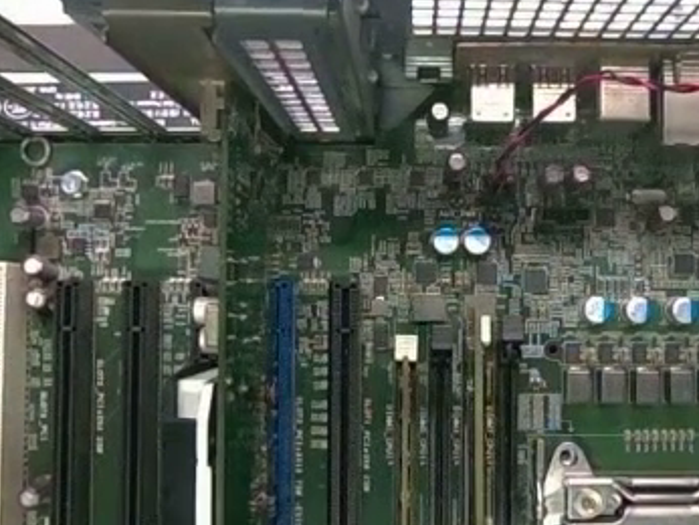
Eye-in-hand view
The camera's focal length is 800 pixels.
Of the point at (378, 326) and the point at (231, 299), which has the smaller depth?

point at (231, 299)

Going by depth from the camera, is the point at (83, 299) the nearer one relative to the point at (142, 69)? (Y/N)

N.

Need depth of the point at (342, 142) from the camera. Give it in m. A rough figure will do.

0.25

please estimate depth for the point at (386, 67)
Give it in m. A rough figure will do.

0.23

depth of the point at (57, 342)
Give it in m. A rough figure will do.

0.24

